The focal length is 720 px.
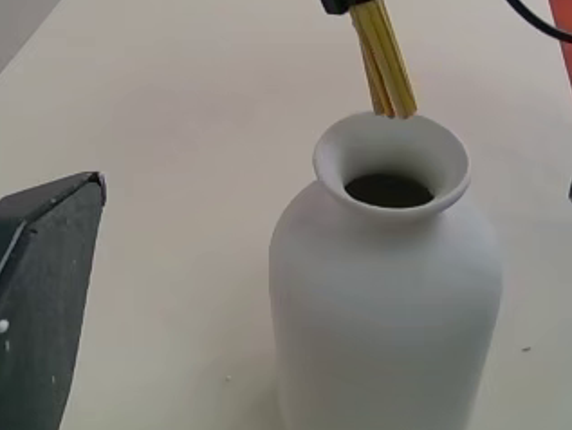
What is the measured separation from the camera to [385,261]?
206 millimetres

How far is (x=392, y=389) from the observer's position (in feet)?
0.761

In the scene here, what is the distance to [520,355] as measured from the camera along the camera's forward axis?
0.315 m

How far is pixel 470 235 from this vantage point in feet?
0.713

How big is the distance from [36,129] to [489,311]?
0.320 m

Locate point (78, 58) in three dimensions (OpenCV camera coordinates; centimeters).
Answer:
(-14.9, -11.2, 50.0)

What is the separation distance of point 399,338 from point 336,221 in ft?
0.132

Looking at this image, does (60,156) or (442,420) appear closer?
(442,420)

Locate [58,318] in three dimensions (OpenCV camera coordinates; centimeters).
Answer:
(-2.6, 1.2, 8.3)

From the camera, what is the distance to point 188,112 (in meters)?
0.448

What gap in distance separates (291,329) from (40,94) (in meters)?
0.313

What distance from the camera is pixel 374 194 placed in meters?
0.230

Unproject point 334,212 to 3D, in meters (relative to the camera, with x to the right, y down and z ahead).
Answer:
(0.014, -0.001, 0.213)

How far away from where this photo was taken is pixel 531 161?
40.1 centimetres

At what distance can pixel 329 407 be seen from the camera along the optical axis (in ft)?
0.803

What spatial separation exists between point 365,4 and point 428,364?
0.115 m

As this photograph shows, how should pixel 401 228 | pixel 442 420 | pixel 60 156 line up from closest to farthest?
pixel 401 228 → pixel 442 420 → pixel 60 156

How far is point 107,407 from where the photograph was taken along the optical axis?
30.7 cm

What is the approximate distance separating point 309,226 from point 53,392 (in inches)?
5.63

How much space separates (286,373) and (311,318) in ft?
0.135

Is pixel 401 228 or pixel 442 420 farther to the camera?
pixel 442 420

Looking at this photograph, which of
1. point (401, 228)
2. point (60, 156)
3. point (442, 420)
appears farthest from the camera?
point (60, 156)
